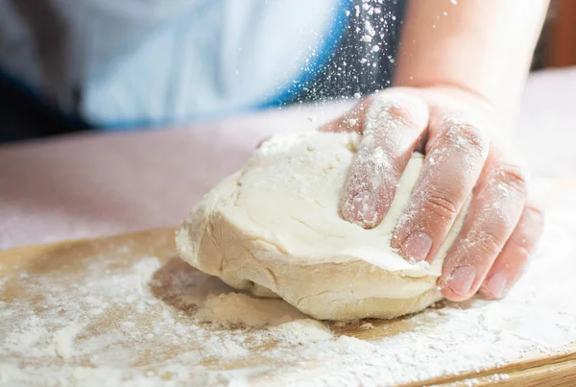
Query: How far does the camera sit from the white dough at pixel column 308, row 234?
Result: 49.7cm
